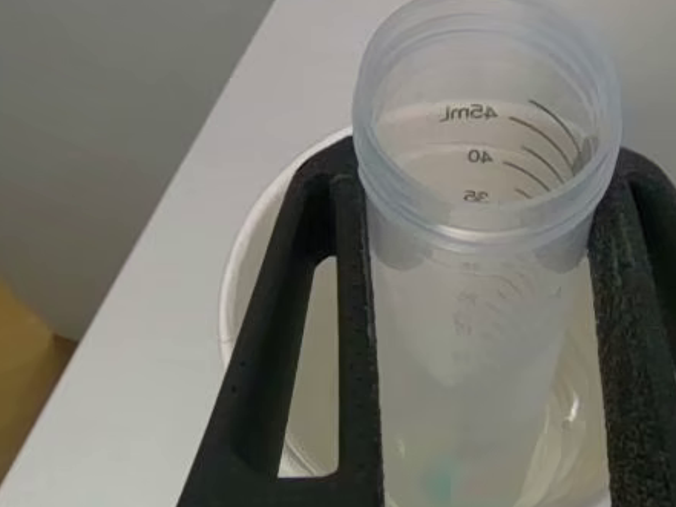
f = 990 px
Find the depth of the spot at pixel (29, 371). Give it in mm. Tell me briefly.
The depth of the spot at pixel (29, 371) is 1114 millimeters.
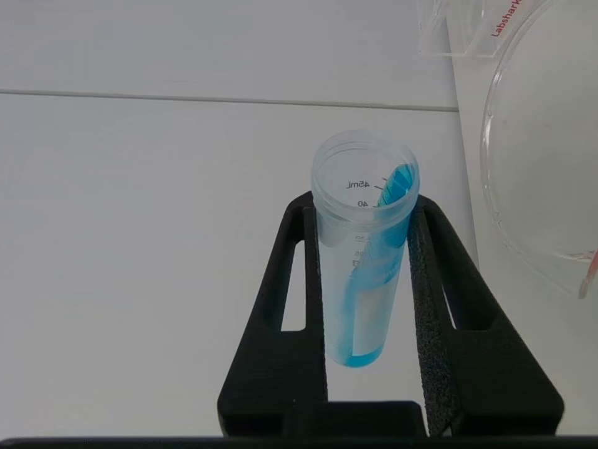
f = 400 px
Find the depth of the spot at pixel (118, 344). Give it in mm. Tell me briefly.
The depth of the spot at pixel (118, 344) is 350 millimeters.
